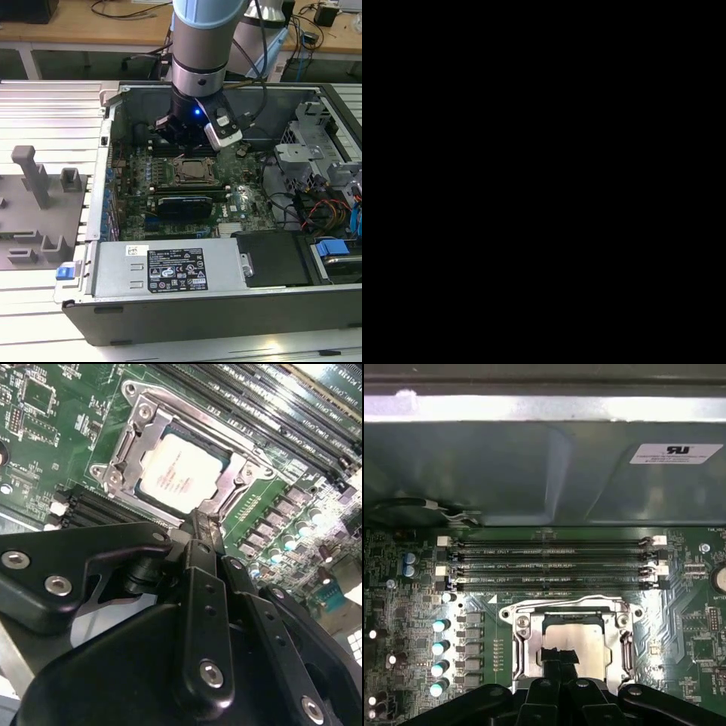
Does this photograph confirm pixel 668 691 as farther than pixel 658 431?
Yes

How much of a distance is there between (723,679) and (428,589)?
0.22 metres

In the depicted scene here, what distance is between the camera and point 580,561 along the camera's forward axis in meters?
0.22

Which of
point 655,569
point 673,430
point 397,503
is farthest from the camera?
point 655,569

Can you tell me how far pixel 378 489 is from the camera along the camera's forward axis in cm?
15.3

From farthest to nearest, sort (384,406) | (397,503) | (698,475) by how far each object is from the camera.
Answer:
(397,503) > (698,475) > (384,406)

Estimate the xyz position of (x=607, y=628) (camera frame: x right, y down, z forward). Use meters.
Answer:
(0.043, 0.058, 0.206)

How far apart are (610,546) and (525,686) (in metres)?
0.13

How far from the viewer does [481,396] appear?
7.5 centimetres

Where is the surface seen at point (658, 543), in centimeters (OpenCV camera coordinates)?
(7.8, -0.1, 20.7)

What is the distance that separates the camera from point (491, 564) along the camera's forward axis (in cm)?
21.7

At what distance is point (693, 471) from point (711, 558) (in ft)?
0.38

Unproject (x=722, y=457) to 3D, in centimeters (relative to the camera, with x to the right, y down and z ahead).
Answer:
(7.1, -3.5, 11.9)

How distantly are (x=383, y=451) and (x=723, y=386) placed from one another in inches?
4.51

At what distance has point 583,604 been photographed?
213 mm

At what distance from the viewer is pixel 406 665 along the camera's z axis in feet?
0.67

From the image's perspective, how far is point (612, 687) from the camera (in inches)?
7.85

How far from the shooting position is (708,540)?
22.5cm

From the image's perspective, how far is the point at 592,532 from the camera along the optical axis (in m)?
0.22

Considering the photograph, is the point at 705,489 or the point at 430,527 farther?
the point at 430,527

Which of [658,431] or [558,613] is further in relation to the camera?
[558,613]

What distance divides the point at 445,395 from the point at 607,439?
0.184ft

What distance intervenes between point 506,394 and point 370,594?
19.6 centimetres
